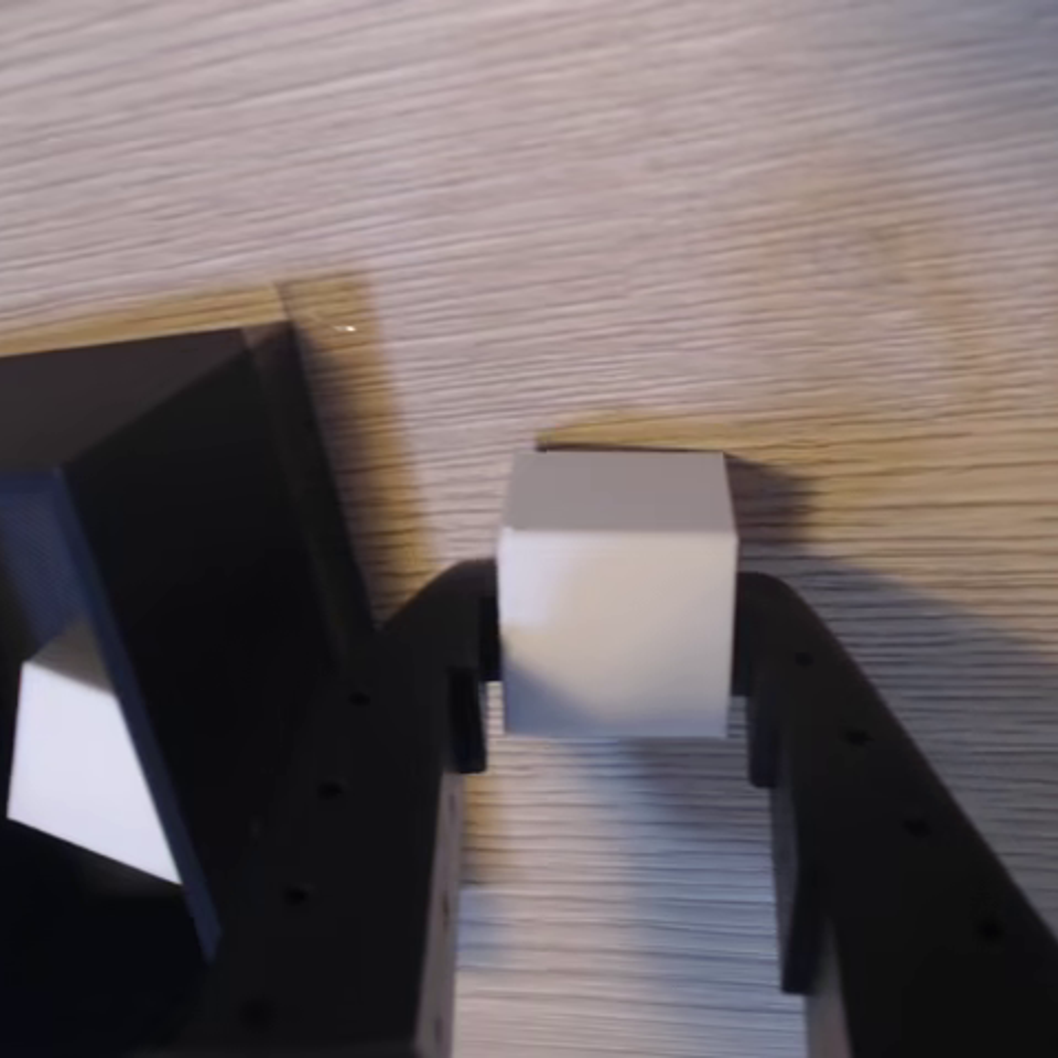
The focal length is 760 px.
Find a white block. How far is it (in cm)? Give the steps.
Location: (620, 591)
Endpoints: (497, 595), (735, 595)
Span in pixels = 735 − 497 = 238 px
True span ≈ 3.6 cm
Distance = focal length × true span ÷ span in pixels = 760 × 3.6 ÷ 238 = 11.5 cm
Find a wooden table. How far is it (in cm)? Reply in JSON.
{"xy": [907, 241], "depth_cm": 12.5}
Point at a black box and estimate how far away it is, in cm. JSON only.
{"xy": [179, 439], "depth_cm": 12.4}
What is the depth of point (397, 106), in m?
0.14
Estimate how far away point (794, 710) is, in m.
0.10
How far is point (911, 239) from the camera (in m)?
0.12
